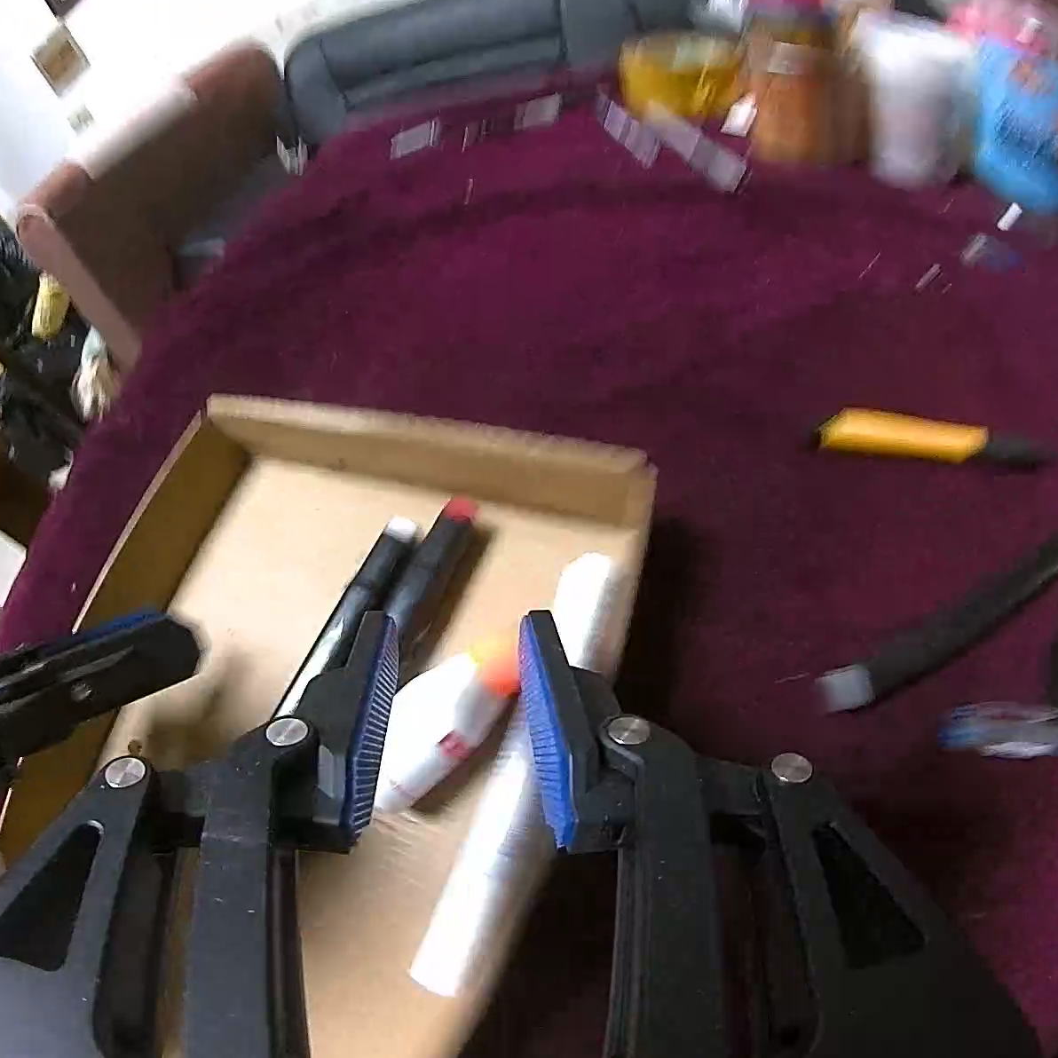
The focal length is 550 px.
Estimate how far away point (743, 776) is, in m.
0.07
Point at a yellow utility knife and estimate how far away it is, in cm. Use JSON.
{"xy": [919, 438], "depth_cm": 14.5}
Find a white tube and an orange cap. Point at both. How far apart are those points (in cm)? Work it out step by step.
White tube: at (489, 860), depth ≈ 12.2 cm
Orange cap: at (496, 665), depth ≈ 14.8 cm
Difference in the image plane ≈ 5.0 cm
Depth difference = 14.8 − 12.2 = 2.6 cm
Total distance = √(difference in the image plane² + depth difference²) = √(5.0² + 2.6²) = 5.6 cm
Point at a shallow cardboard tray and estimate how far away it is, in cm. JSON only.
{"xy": [422, 438], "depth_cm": 18.4}
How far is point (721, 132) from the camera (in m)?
0.30
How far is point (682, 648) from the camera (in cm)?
15.2
